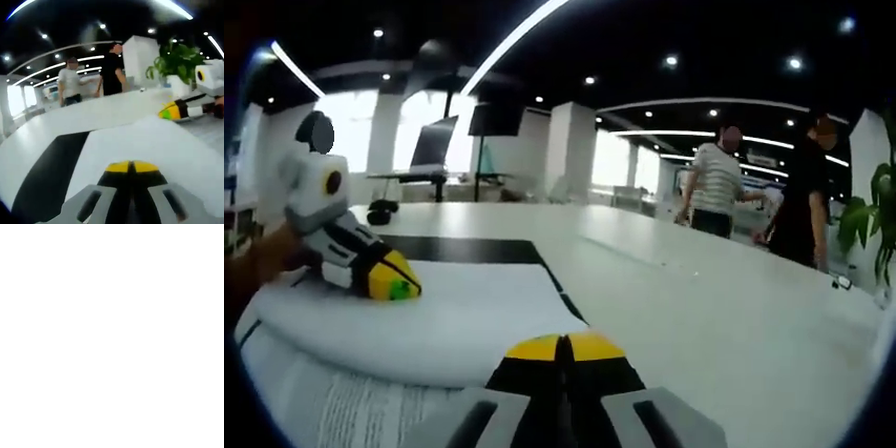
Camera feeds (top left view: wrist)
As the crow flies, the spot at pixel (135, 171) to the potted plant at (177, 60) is 526 mm.
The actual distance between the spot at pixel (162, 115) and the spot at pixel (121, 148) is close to 121 mm.
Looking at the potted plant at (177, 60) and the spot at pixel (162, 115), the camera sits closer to the spot at pixel (162, 115).
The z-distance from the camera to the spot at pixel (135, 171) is 80 mm.
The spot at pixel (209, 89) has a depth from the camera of 125 mm.
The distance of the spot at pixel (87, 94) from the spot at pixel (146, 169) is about 2598 mm.
